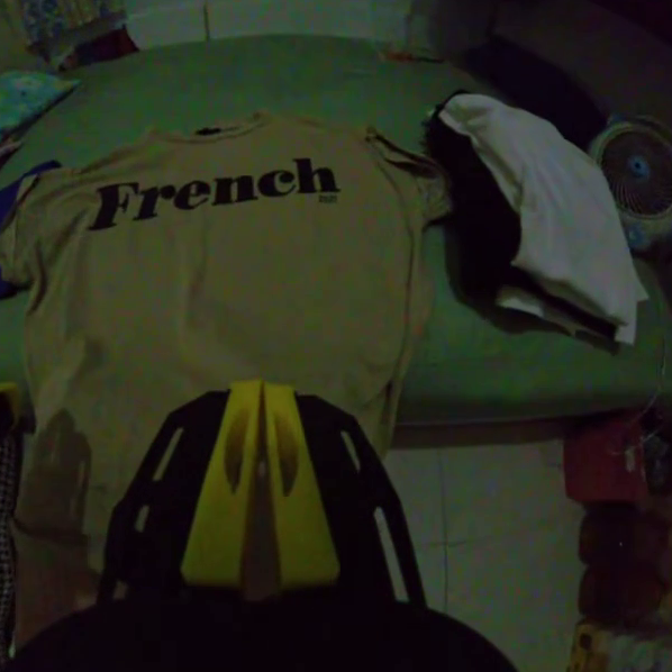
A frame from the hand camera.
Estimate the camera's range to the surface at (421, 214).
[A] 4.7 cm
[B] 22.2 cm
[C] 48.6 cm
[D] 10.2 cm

C

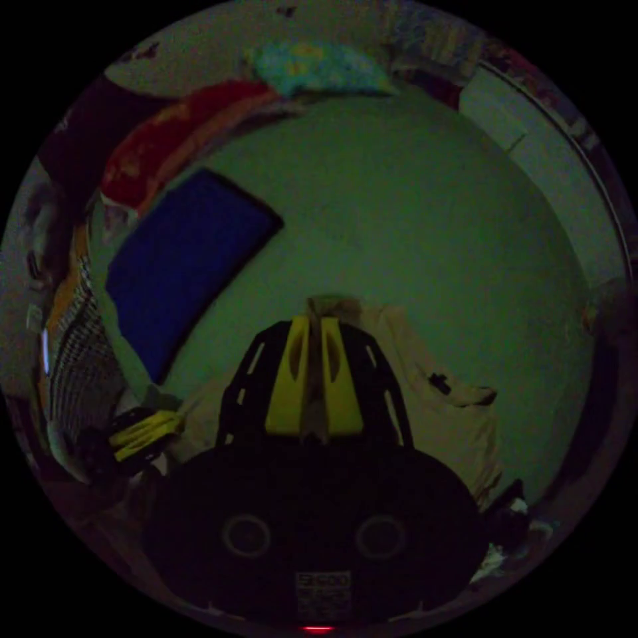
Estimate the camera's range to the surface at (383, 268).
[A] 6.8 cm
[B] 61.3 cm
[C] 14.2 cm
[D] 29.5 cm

D

